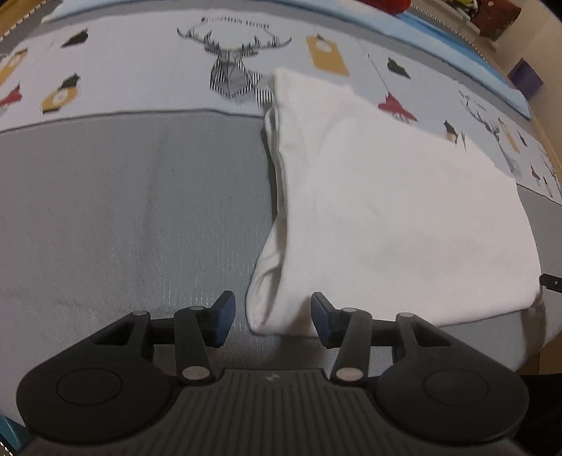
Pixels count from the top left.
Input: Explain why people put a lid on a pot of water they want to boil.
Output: A lid traps heat and steam, so the water boils sooner.
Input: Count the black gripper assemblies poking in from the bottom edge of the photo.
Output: There are two black gripper assemblies.
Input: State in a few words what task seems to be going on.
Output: Folding a white cloth
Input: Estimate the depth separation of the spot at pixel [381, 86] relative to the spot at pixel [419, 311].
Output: 14.6 cm
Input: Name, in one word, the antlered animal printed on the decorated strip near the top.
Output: Reindeer
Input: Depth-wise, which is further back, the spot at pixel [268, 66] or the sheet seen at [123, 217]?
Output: the spot at pixel [268, 66]
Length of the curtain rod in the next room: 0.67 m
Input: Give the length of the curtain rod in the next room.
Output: 0.67 m
